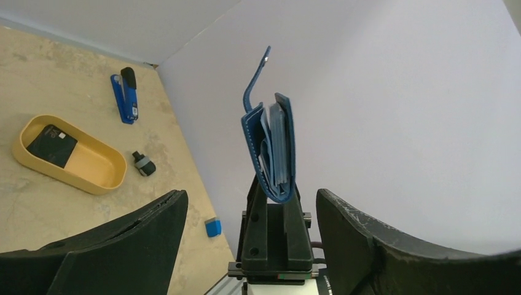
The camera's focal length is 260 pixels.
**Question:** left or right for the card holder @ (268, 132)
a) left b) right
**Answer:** b)

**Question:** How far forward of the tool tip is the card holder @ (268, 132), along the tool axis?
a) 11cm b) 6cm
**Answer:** b)

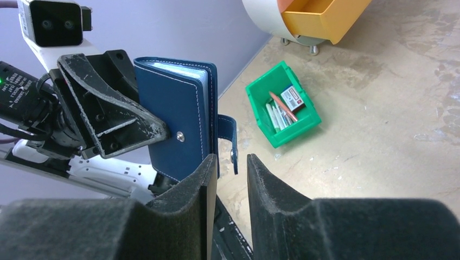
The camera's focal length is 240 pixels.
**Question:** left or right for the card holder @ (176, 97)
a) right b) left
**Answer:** b)

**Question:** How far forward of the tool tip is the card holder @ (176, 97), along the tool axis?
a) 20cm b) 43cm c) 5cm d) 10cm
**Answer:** c)

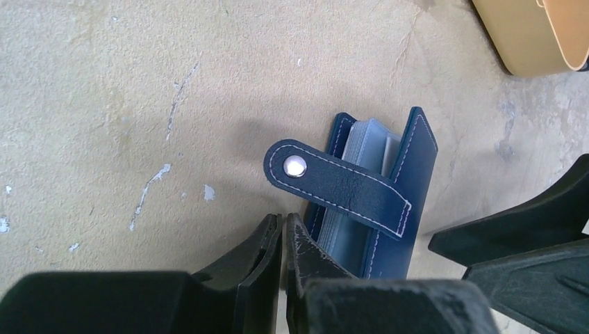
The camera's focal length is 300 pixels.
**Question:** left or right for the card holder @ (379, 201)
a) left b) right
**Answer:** b)

